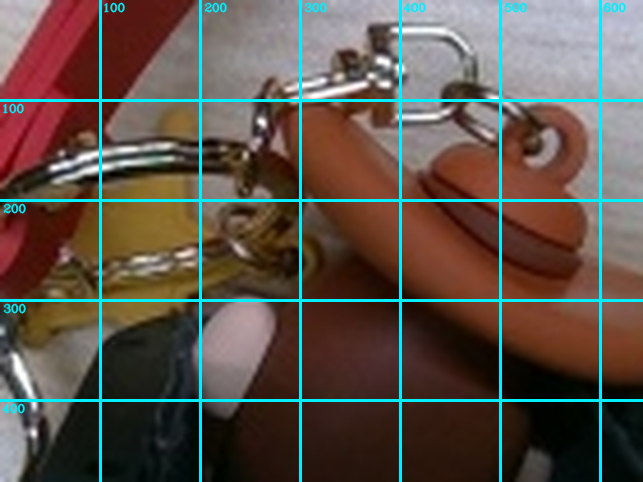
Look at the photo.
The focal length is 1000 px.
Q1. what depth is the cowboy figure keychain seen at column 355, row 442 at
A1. ~0.077 meters

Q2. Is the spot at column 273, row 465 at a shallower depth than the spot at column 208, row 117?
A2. Yep

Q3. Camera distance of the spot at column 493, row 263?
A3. ~0.075 meters

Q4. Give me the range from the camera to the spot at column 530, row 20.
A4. ~0.109 meters

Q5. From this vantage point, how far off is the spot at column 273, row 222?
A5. ~0.088 meters

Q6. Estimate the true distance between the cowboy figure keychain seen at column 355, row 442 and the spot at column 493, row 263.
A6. ~0.017 meters

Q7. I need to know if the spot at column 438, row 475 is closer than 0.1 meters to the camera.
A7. Yep

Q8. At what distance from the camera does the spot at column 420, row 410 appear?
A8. ~0.077 meters

